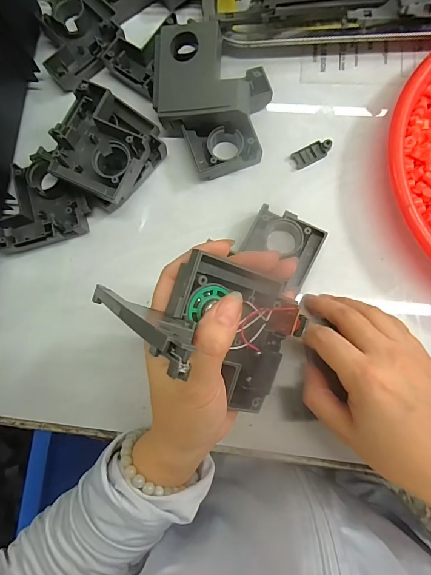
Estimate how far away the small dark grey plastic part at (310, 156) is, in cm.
31.0
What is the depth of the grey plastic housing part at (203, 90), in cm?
30.1
